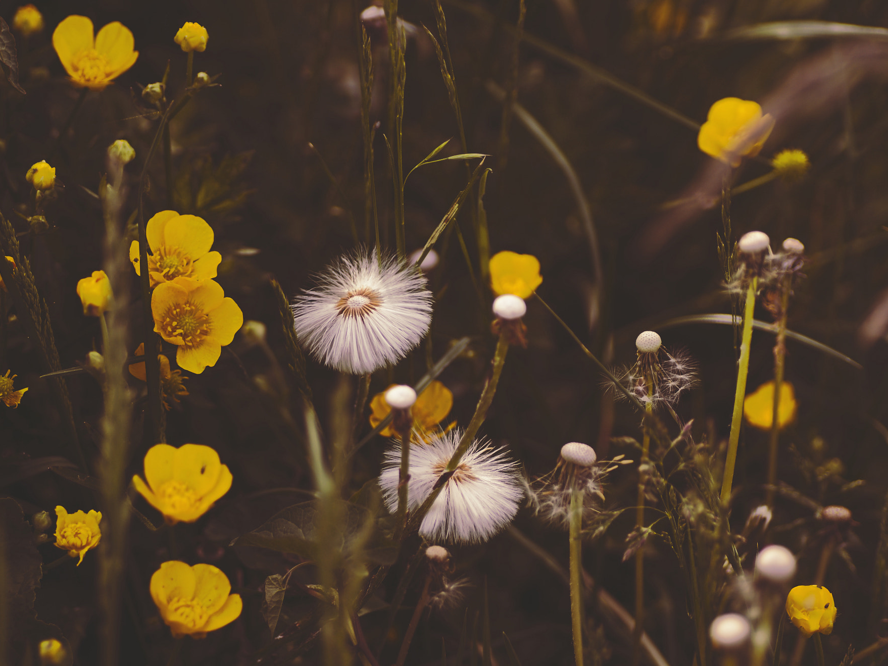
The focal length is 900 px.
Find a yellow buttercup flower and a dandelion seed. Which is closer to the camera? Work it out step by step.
Yellow buttercup flower: pixel (183, 481), depth ≈ 22.0 cm
Dandelion seed: pixel (363, 313), depth ≈ 24.4 cm
Comparison: 22.0 < 24.4
Closer to the camera: yellow buttercup flower
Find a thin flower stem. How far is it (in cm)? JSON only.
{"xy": [740, 390], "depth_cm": 22.7}
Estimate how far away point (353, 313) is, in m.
0.24
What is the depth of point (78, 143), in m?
0.29
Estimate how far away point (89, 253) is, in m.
0.28
